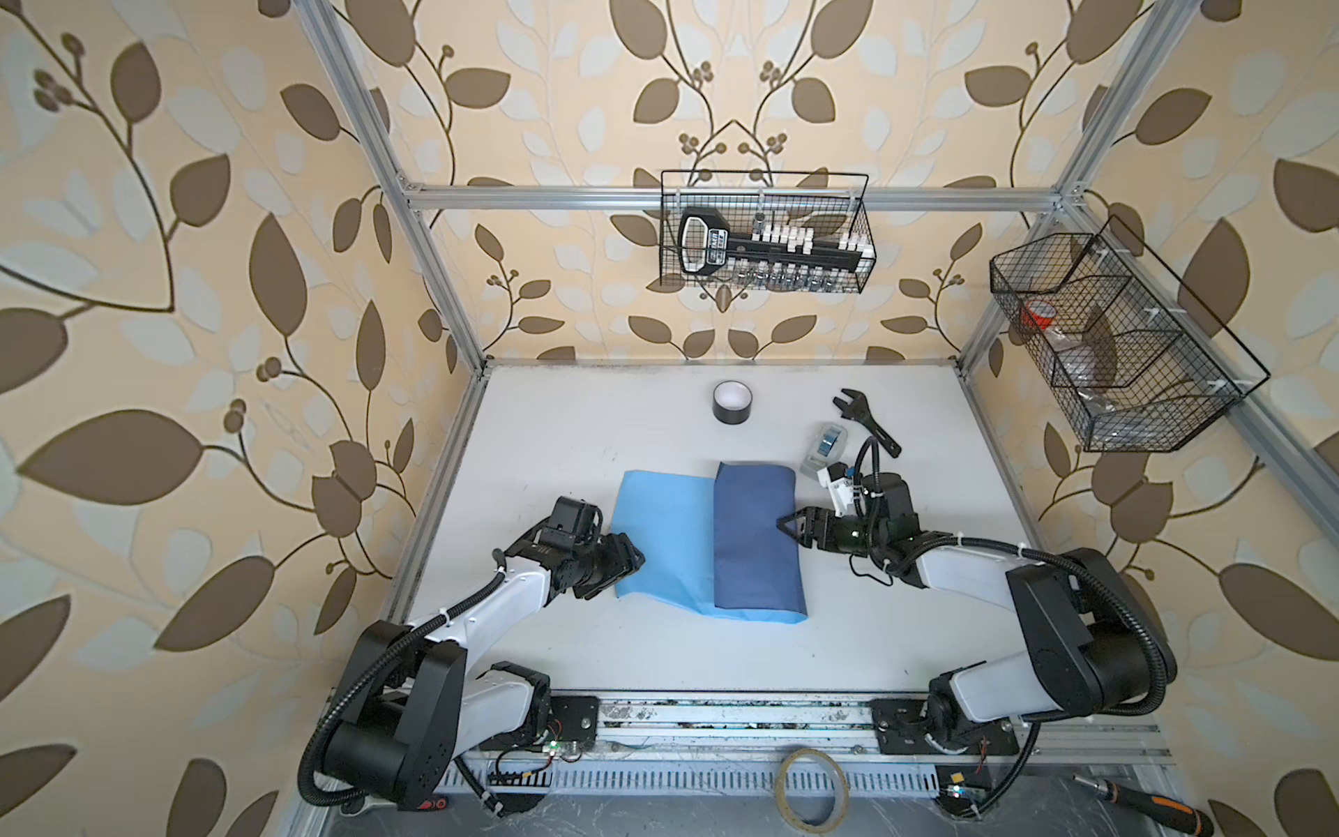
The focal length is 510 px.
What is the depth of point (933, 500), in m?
0.994
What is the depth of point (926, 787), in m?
0.712
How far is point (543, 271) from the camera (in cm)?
107.6
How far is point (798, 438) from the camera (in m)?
1.078
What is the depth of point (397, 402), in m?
0.960
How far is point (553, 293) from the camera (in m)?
1.115
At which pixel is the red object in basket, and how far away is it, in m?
(1037, 315), 0.814 m
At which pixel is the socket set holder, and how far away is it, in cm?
(767, 257), 87.2 cm
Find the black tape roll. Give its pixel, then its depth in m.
(731, 400), 1.146 m
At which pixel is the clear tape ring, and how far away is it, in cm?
(840, 781), 67.9 cm
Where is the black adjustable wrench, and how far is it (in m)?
(855, 405), 1.131 m
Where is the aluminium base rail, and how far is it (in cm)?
(633, 729), 76.4 cm
